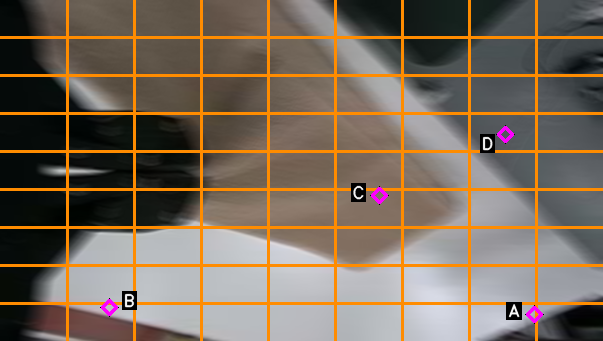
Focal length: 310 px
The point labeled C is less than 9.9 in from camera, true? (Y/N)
N
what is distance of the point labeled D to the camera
Around 53.1 in
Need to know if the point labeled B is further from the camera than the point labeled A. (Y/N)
N
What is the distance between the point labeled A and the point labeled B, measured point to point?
Around 33.2 in
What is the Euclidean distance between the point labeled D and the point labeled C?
Around 50.5 in
